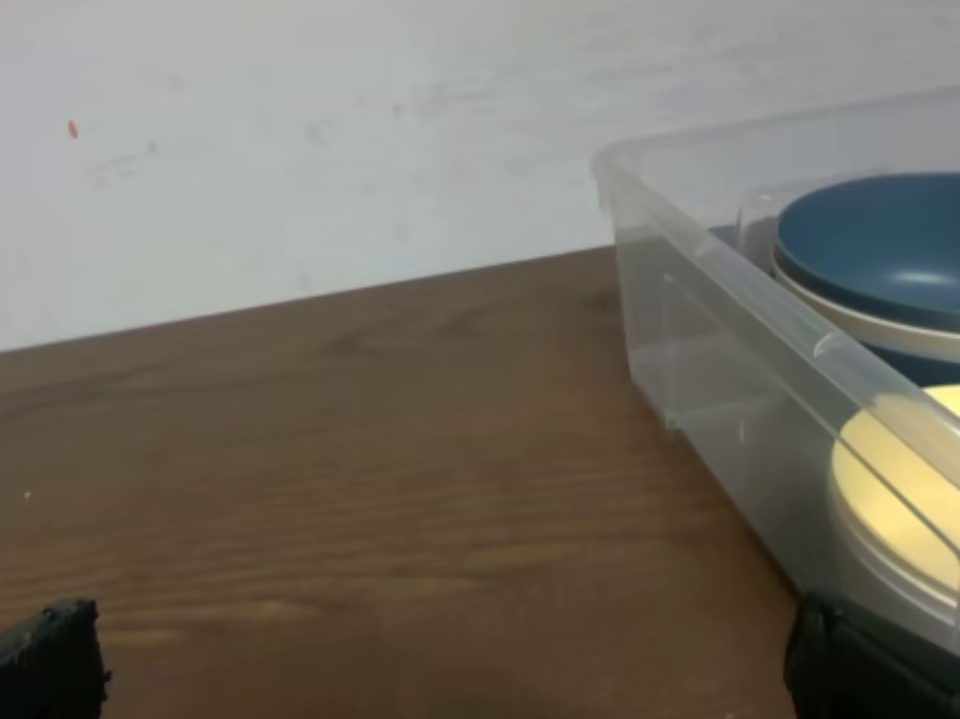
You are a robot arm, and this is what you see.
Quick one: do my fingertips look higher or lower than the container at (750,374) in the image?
lower
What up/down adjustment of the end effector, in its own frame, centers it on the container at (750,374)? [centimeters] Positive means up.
-5
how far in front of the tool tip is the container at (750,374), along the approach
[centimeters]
17
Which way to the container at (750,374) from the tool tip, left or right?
right
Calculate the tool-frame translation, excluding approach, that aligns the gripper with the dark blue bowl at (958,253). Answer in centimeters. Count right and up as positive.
(29, -4)
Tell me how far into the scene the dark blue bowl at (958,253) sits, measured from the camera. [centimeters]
39
